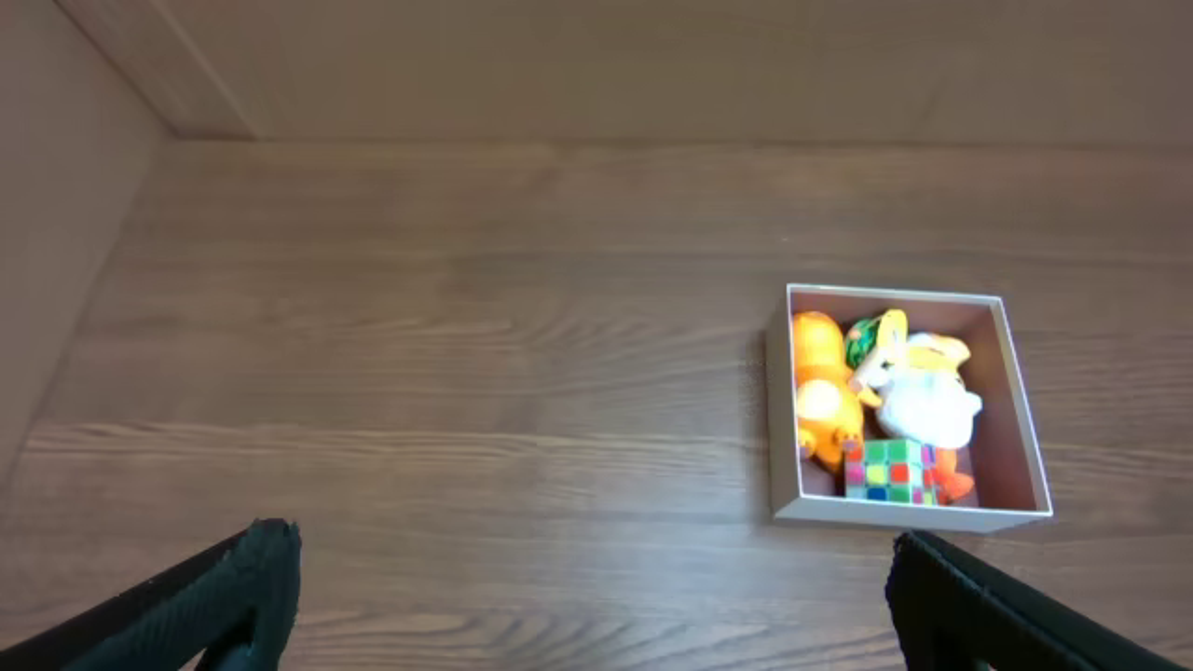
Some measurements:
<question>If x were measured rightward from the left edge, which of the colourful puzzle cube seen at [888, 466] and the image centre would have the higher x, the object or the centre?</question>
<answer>the object</answer>
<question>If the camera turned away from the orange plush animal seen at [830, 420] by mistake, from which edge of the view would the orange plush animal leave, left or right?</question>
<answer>right</answer>
